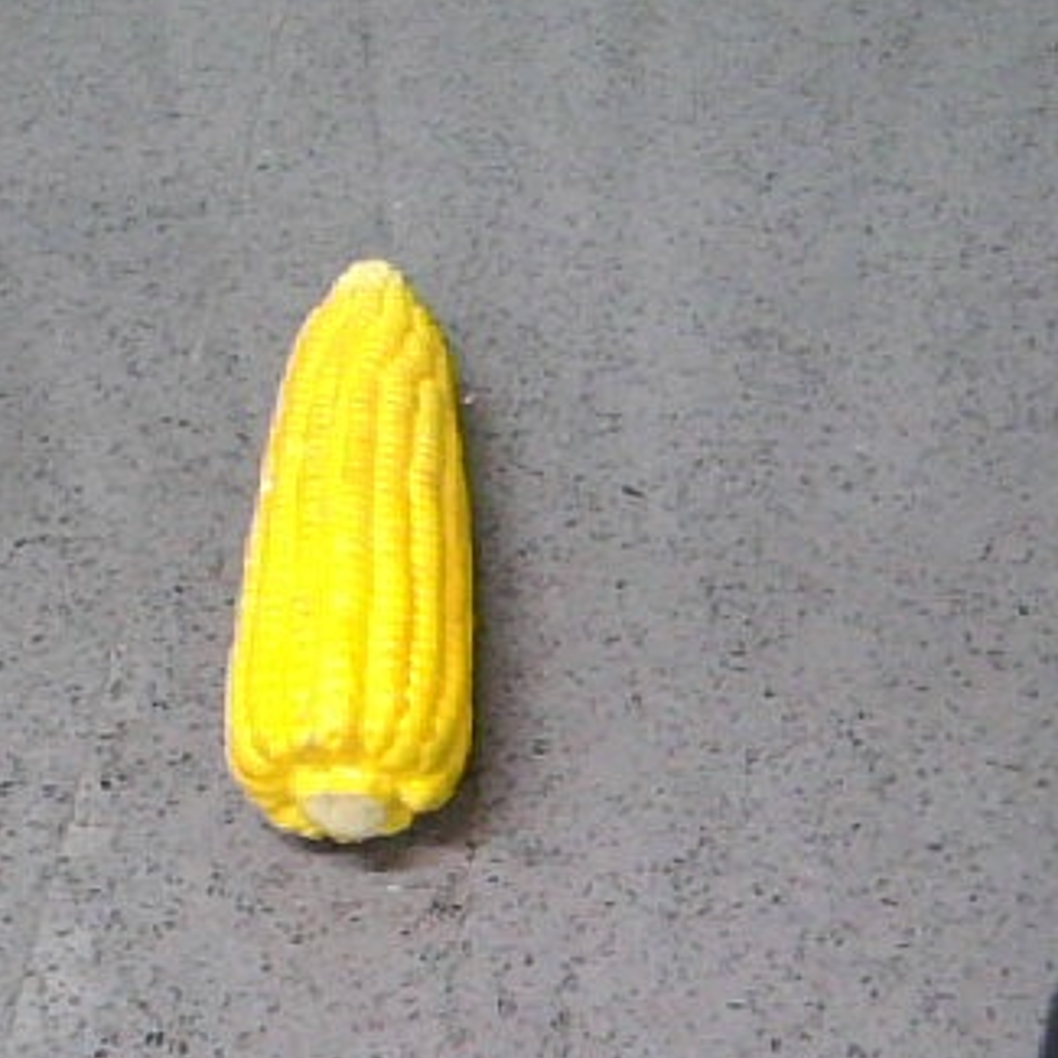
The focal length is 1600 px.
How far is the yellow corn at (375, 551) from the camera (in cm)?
34.8
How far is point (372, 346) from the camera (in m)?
0.387
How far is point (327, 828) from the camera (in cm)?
32.3
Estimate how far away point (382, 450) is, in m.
0.361
